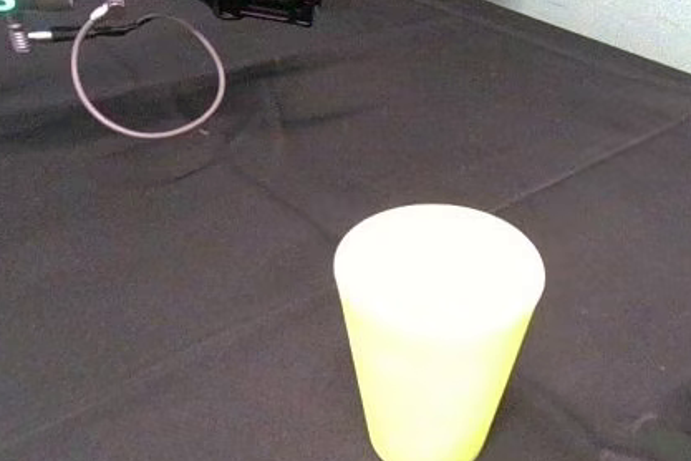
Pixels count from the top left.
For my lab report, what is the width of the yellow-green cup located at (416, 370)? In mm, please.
54 mm.
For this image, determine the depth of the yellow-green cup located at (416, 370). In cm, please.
18.6 cm.
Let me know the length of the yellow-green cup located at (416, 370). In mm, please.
90 mm.
